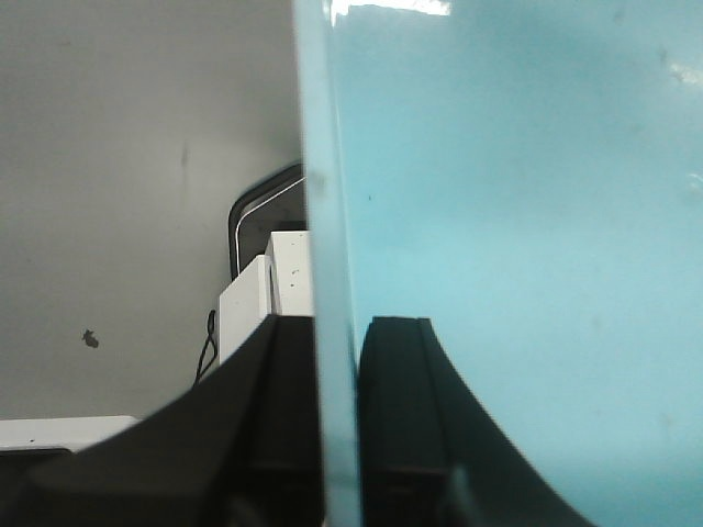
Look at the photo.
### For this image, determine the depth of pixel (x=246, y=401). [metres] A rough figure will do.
0.08

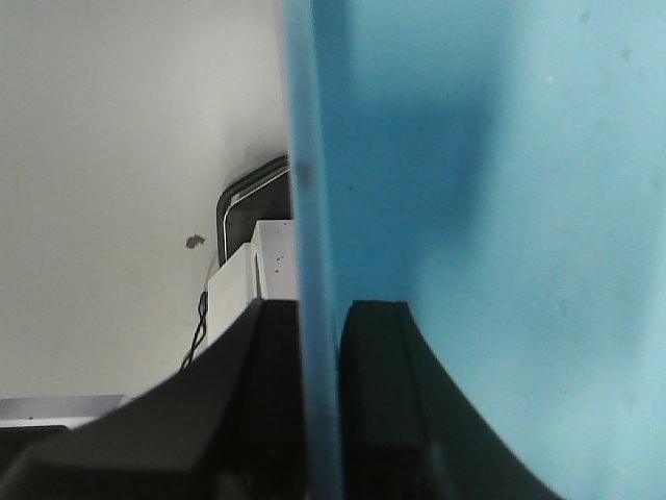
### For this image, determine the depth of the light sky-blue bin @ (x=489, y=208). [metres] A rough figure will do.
0.17

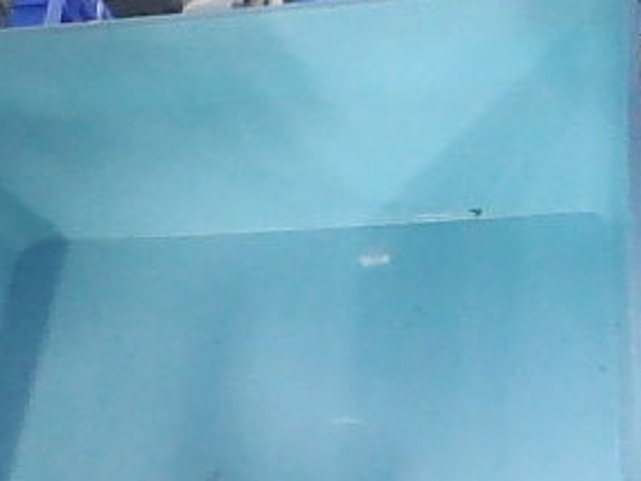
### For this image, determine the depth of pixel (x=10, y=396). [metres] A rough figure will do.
0.44

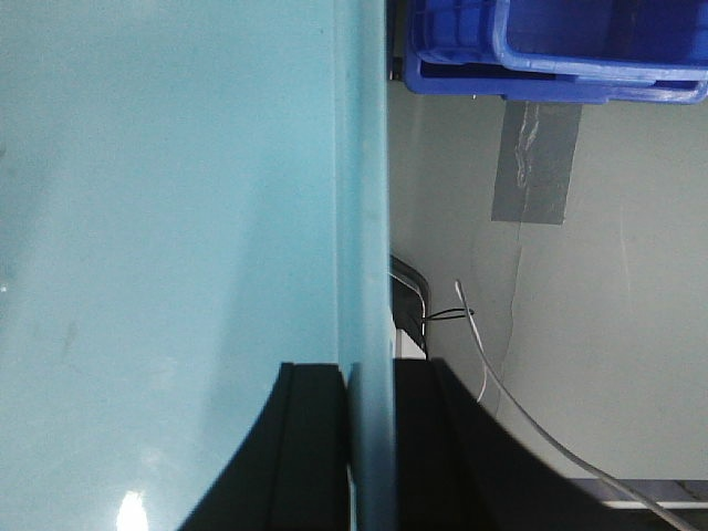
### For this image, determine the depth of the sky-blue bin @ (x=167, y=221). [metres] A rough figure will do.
0.17

